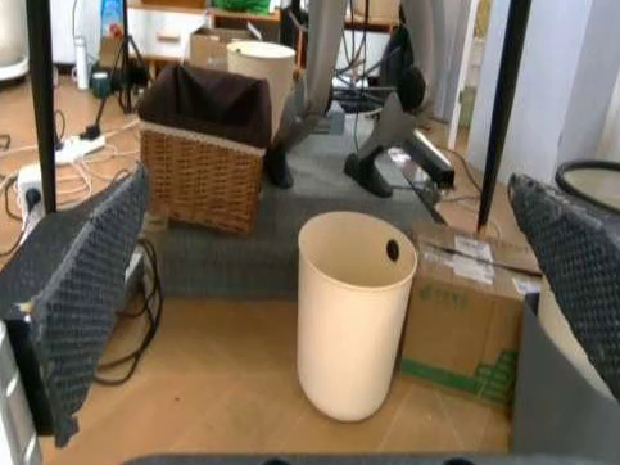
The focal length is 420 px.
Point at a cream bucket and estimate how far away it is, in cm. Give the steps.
Pixel: (353, 311)
Opposite edges: (297, 316), (406, 316)
Span in pixels = 406 - 297 = 109 px
True span ≈ 19.9 cm
Depth = focal length × true span / span in pixels = 420 × 19.9 / 109 = 76.7 cm
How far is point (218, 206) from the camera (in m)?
1.050
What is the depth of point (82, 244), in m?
0.084
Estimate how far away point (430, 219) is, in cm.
123.9
